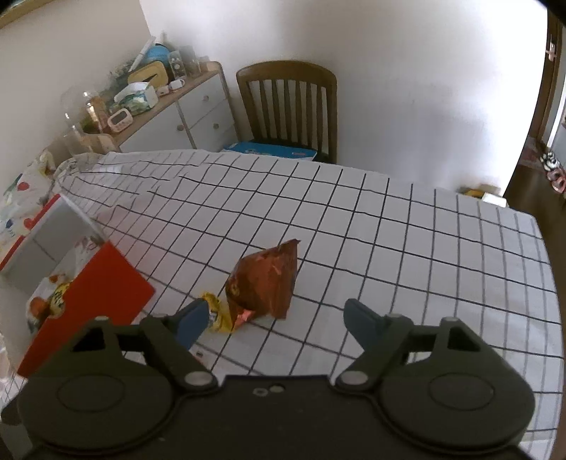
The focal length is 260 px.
I need the width of the brown bag. I need it in mm. Digits only. 72
I need to know which is nearer the camera, the sideboard or the brown bag. brown bag
Tell me the distance from the viewpoint to the wooden chair. I need it in mm. Digits only. 944
